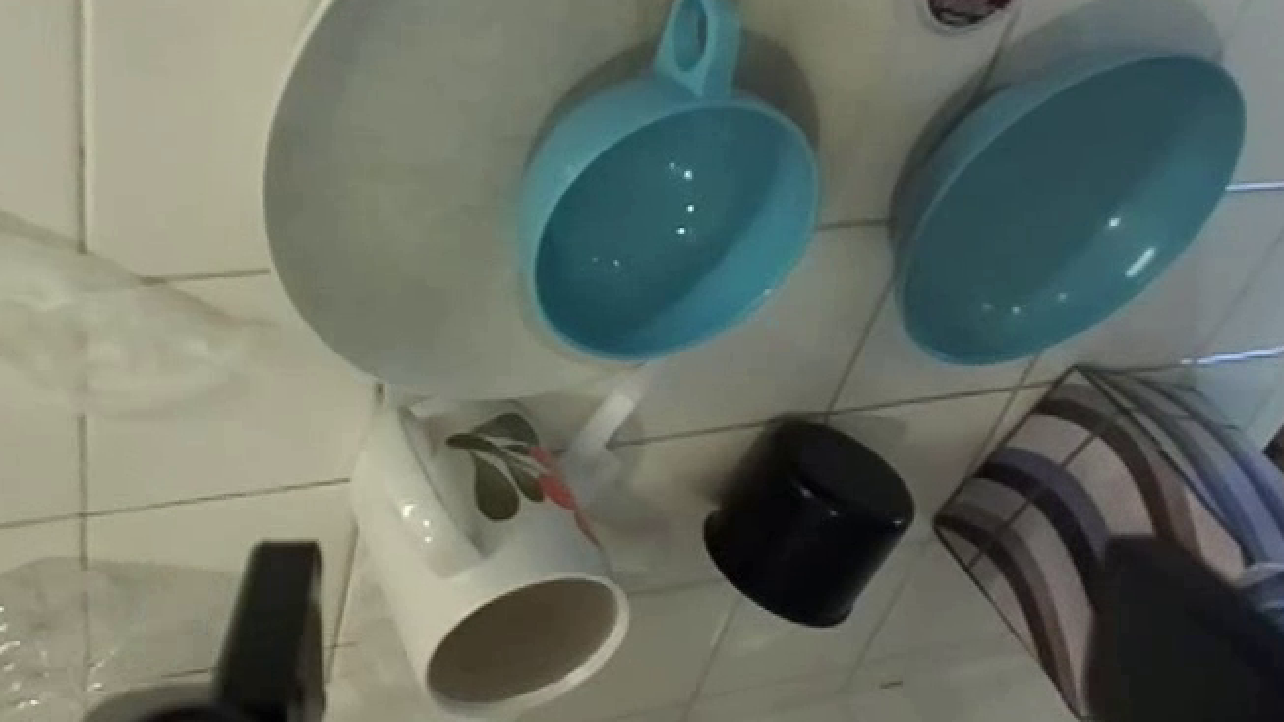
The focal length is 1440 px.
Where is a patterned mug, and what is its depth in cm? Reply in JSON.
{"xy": [508, 559], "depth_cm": 50.1}
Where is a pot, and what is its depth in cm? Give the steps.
Location: (807, 520)
Opposite edges: (749, 601), (860, 441)
Span in pixels = sqrt((860 - 749)**2 + (601 - 441)**2) = 195 px
Actual span ~ 8.8 cm
Distance from the camera = focal length * actual span / span in pixels = 1440 * 8.8 / 195 = 65.0 cm
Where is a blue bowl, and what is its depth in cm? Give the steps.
Location: (1066, 201)
Opposite edges: (894, 286), (1243, 101)
Span in pixels = sqrt((1243 - 894)**2 + (286 - 101)**2) = 395 px
Actual span ~ 14.5 cm
Distance from the camera = focal length * actual span / span in pixels = 1440 * 14.5 / 395 = 52.9 cm
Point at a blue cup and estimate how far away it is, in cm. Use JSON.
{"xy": [677, 201], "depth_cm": 49.8}
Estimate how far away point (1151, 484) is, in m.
0.658
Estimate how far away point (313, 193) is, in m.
0.466
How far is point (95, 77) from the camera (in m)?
0.428
